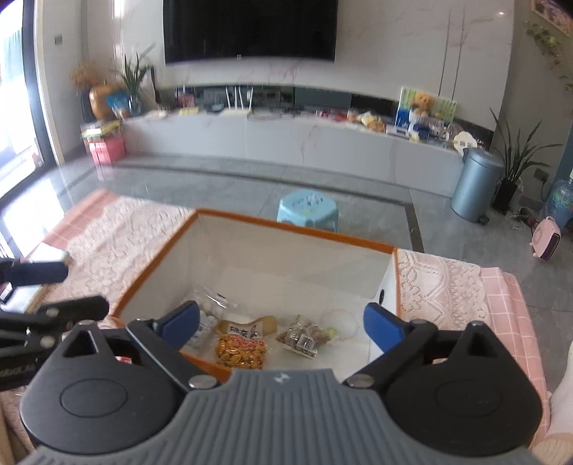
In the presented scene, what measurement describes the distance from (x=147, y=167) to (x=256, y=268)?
1689 mm

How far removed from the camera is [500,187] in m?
1.359

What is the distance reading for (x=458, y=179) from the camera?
139.1 cm

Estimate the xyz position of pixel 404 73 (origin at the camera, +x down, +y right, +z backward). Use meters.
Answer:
(-1.049, 0.757, -1.308)

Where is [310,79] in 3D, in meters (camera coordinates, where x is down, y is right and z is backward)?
(-1.050, 0.179, -1.508)

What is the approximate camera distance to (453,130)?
1.354 m

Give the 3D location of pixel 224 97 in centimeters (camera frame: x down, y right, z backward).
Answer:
(-102.5, -41.6, -168.8)

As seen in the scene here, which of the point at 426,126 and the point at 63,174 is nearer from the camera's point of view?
the point at 426,126

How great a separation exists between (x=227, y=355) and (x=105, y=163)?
2.195 metres

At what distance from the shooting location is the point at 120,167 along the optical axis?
1.736 meters

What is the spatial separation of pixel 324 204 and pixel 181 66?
1.563 metres

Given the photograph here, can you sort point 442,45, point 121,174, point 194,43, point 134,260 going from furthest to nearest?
point 121,174 → point 194,43 → point 442,45 → point 134,260

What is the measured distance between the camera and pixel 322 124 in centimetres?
146.3

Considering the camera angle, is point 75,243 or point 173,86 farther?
point 173,86

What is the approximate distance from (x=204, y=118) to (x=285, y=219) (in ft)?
3.398

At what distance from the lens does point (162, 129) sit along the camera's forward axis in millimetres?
1701

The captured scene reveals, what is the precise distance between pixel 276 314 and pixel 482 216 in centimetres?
153.7

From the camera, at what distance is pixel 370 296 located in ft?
1.313

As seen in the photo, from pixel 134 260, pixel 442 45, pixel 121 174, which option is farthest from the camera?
pixel 121 174

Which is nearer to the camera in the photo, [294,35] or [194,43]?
[294,35]

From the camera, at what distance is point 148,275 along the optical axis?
0.984 feet

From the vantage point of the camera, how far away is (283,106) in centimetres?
169.3

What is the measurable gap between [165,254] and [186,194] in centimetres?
120.6
